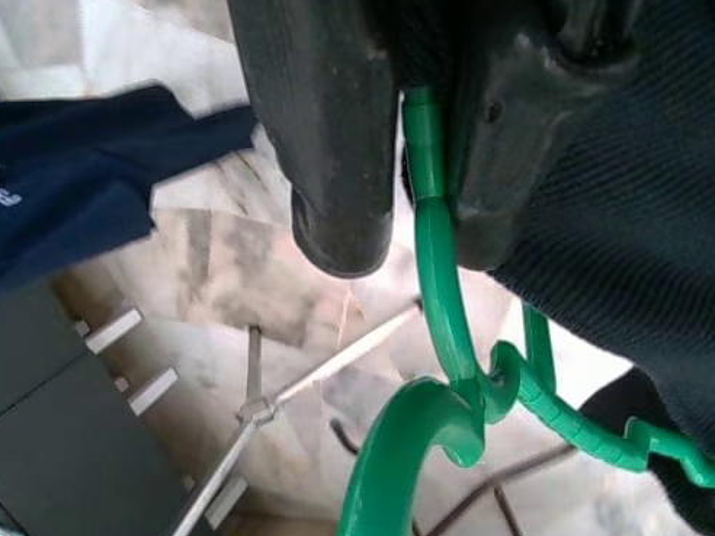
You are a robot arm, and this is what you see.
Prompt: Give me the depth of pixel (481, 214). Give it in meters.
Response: 0.075

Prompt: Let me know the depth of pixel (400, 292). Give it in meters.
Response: 1.067

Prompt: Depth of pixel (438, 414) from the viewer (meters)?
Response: 0.070

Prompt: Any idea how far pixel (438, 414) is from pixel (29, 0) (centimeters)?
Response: 136.0

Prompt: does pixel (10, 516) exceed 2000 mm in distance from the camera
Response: No

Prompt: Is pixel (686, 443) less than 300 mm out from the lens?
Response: Yes

